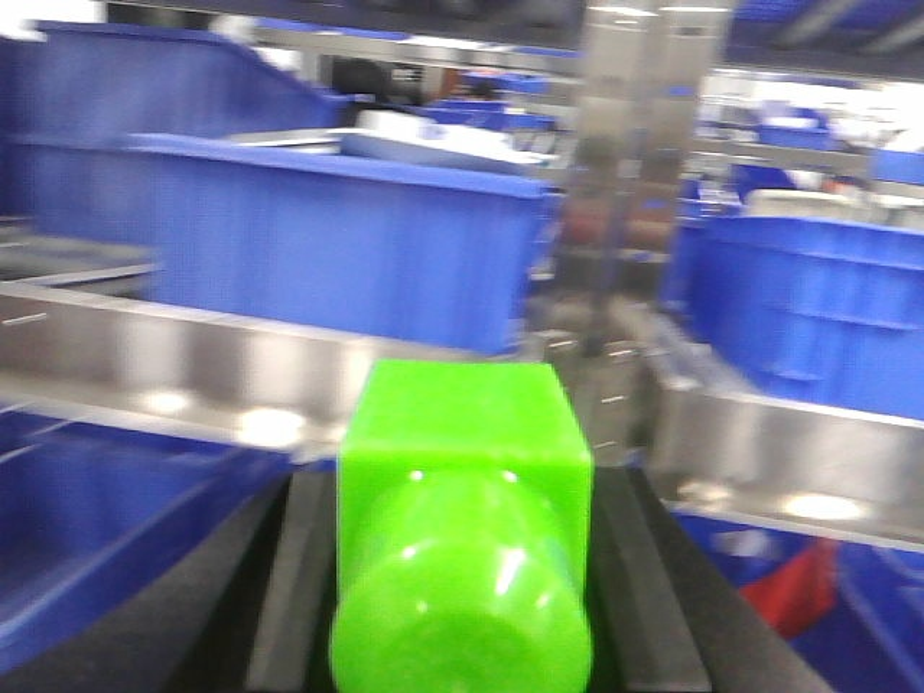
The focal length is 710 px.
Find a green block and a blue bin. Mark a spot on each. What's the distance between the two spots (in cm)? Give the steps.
Green block: pixel (464, 435), depth ≈ 9.1 cm
Blue bin: pixel (331, 238), depth ≈ 61.0 cm
Offset across the image ≈ 12.9 cm
Depth offset = 61.0 − 9.1 = 51.9 cm
Total distance = √(offset across the image² + depth offset²) = √(12.9² + 51.9²) = 53.5 cm
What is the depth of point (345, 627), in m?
0.080
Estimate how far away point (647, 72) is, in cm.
61.8
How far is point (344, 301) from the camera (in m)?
0.620
